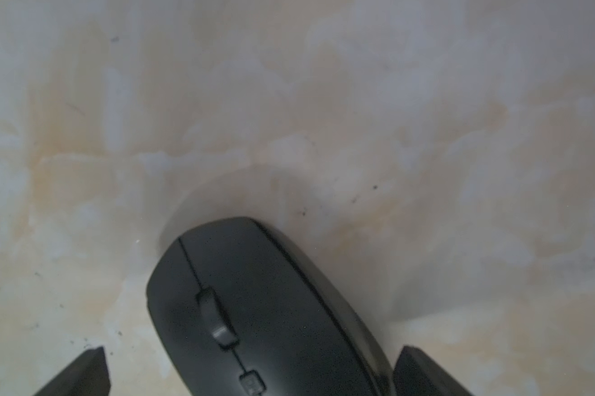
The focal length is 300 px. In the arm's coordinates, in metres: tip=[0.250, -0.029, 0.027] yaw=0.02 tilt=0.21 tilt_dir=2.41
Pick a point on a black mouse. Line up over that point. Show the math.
Black mouse: at (263, 331)
Going straight down, the gripper lands at: (256, 353)
Error right in the picture ≈ 0.002 m
Error up in the picture ≈ 0.013 m
Picture right, in the arm's axes = (cos(yaw), sin(yaw)) = (cos(0.02), sin(0.02)) = (1.000, 0.020)
Picture up, in the arm's axes = (-sin(yaw), cos(yaw)) = (-0.020, 1.000)
Move = error right * picture right + error up * picture up = 0.002 * (1.000, 0.020) + 0.013 * (-0.020, 1.000) = (0.002, 0.013) m
New position = tip + move = (0.250, -0.029) + (0.002, 0.013) = (0.252, -0.016) m
Distance to move = sqrt(0.002^2 + 0.013^2) = 0.013 m
Lined up before moving (within 0.02 m)? 0.013 < 0.02, so yes
